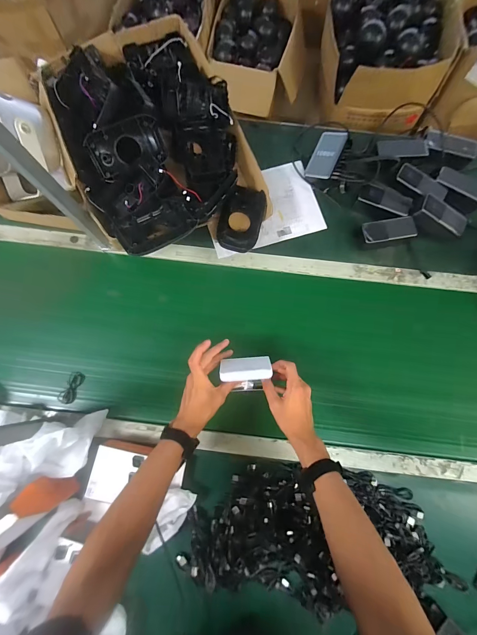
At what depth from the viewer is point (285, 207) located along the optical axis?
75.9 cm

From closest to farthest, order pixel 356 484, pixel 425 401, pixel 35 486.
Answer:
pixel 35 486, pixel 356 484, pixel 425 401

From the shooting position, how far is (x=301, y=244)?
740mm

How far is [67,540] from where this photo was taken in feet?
1.689

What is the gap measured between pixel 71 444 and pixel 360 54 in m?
1.817

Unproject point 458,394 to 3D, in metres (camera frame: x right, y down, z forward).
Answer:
(0.521, 0.183, 0.673)

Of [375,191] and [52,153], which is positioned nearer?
[52,153]

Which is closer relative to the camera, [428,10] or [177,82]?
[177,82]

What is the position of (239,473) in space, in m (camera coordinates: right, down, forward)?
(0.001, 0.333, 0.607)

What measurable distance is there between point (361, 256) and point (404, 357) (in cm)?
27.1

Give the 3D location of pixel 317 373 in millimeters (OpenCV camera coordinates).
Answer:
(200, 142, 722)

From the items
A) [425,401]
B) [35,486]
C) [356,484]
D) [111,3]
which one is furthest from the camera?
[111,3]

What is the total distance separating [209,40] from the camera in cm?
131.0

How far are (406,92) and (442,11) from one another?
53.3 cm

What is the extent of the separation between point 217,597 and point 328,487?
36.4 centimetres

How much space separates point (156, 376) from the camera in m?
0.701

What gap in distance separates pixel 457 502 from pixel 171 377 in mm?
687

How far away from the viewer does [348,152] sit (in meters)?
0.720

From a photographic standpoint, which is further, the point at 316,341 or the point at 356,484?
the point at 316,341

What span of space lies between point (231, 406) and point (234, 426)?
0.138 ft

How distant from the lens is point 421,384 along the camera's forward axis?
67.7 centimetres

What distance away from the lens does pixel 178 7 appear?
48.06 inches

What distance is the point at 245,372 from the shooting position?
519mm
